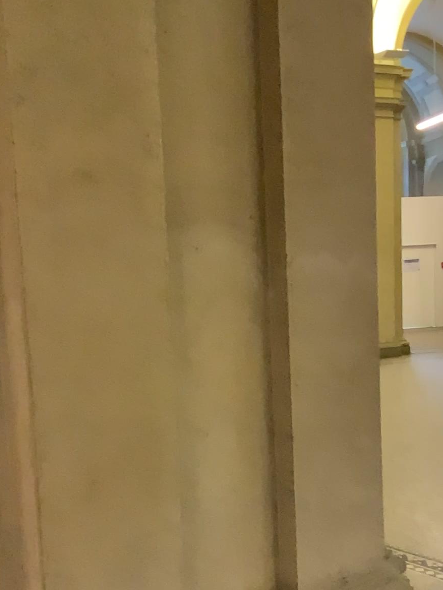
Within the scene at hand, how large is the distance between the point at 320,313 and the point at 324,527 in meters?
0.87

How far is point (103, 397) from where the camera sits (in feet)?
8.30

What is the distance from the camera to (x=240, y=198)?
3056 millimetres

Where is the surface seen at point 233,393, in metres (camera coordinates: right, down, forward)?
(0.04, 0.37, 3.03)

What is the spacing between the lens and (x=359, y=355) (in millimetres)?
3306

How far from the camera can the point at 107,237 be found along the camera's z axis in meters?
2.54

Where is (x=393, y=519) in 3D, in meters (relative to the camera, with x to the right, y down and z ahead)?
(1.04, 1.36, 4.81)

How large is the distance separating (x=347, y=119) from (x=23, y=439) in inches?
68.4

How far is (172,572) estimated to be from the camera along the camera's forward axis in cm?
280

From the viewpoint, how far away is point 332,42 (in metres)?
3.14

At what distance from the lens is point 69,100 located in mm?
2470

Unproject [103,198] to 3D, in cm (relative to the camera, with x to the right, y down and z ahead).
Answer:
(-36, -29, 253)

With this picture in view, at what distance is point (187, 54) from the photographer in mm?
2894

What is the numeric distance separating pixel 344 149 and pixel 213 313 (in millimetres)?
839

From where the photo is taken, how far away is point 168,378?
9.13 feet

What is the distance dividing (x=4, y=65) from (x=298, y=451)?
1701 millimetres

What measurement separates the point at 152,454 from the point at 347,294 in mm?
1077
